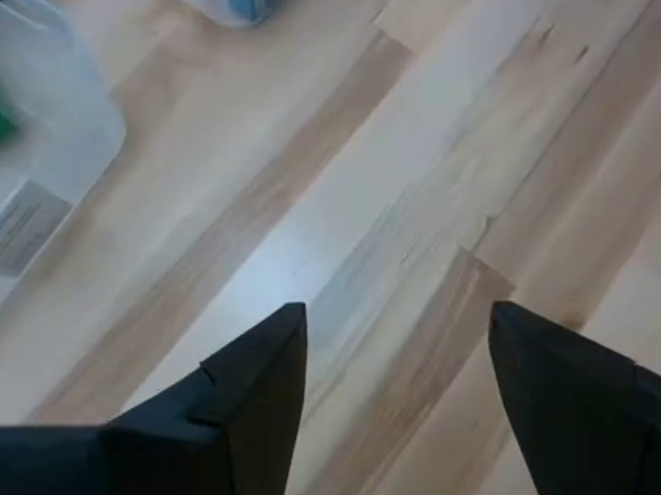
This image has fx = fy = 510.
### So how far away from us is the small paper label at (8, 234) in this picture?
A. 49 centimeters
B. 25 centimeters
B. 25 centimeters

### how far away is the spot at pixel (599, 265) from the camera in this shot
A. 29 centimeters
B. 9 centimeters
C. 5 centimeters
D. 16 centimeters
A. 29 centimeters

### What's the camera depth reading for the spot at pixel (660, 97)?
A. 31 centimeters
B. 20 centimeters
A. 31 centimeters

